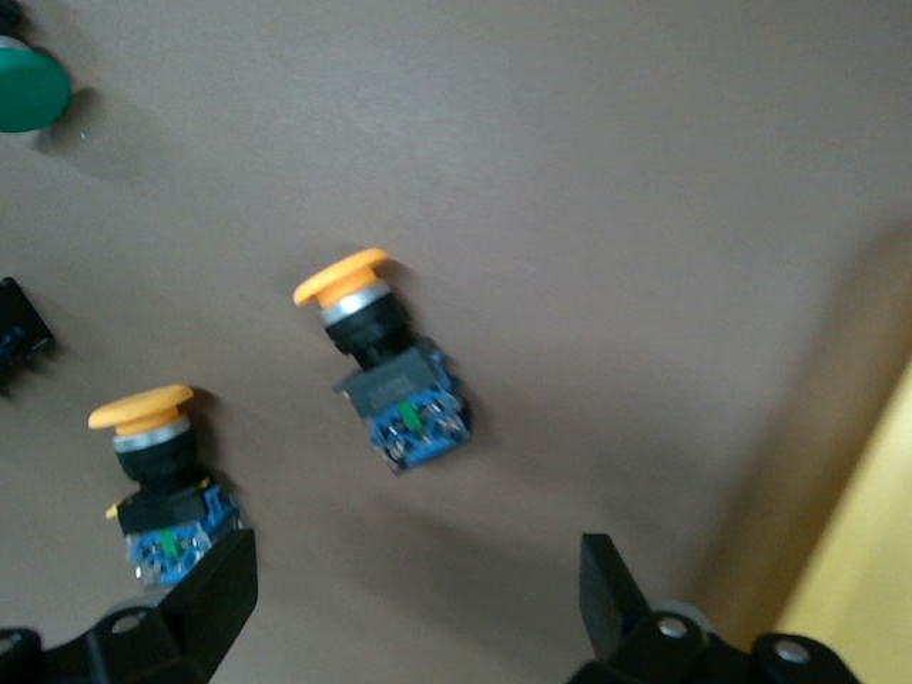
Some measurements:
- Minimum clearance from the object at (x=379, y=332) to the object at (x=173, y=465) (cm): 7.5 centimeters
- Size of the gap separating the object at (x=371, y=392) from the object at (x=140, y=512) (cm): 7.5 centimeters
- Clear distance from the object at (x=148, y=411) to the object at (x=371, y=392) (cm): 6.7 centimeters
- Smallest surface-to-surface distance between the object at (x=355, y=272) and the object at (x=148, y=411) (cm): 6.4 centimeters
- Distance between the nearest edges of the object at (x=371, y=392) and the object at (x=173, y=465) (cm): 6.8 centimeters
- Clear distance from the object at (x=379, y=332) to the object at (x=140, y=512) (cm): 8.6 centimeters
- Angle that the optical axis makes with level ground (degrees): 81°
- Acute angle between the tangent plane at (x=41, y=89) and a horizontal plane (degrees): 81°
